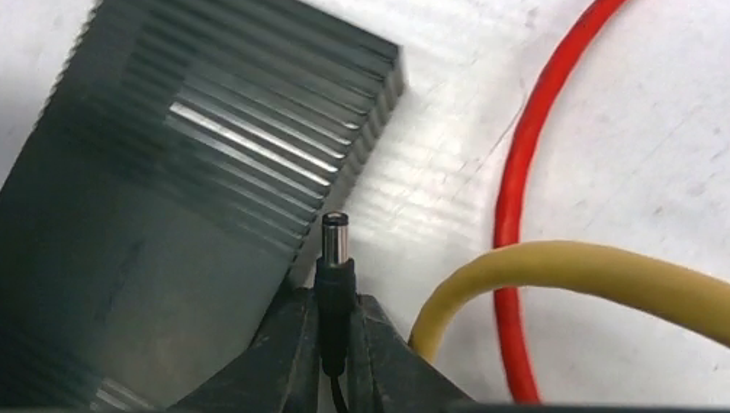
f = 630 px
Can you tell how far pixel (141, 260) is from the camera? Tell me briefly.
Pixel (141, 260) sits about 5.1 in away.

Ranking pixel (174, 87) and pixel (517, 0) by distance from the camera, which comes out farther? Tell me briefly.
Pixel (517, 0).

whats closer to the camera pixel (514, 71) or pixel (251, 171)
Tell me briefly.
Pixel (251, 171) is in front.

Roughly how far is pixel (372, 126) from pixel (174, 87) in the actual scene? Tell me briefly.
1.7 in

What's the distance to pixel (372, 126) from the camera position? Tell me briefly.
About 5.5 in.

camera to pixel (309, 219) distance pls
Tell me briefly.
5.1 in from the camera.

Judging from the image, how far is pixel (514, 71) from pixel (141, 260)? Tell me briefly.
Looks like 3.8 in.

